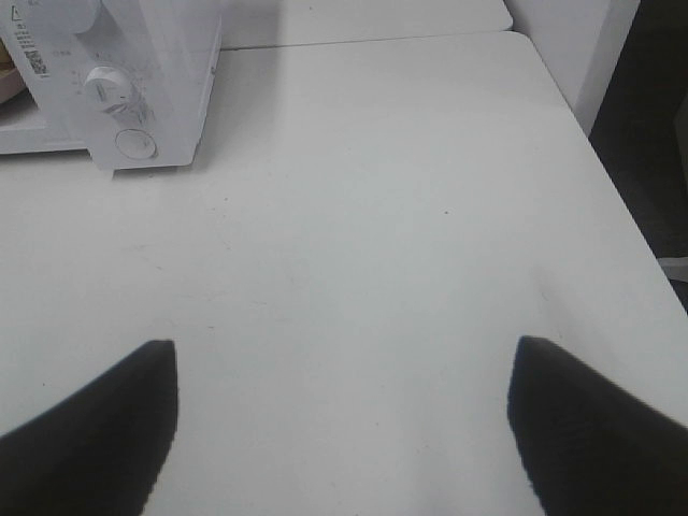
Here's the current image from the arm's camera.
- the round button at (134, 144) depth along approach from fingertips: 16.0 inches
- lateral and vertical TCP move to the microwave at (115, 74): Left: 7.0 inches, up: 1.5 inches
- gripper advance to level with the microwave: 14.3 inches
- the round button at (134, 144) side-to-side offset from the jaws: Left: 7.4 inches
